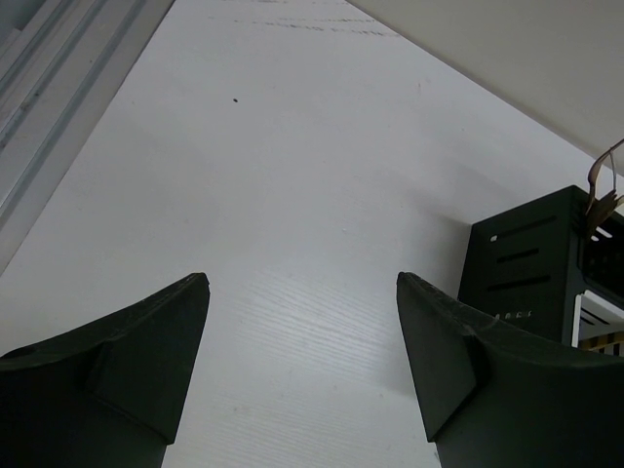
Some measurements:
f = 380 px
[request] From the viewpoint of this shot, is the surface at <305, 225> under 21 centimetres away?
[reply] no
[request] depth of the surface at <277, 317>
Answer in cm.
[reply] Looks like 34.3 centimetres.
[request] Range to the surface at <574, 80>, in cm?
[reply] Estimated at 49.4 centimetres.
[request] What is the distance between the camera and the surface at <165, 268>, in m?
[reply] Depth: 0.319 metres.
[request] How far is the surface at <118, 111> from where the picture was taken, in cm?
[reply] Looks like 33.8 centimetres.
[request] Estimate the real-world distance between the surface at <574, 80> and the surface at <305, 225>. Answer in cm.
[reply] They're about 41.7 centimetres apart.
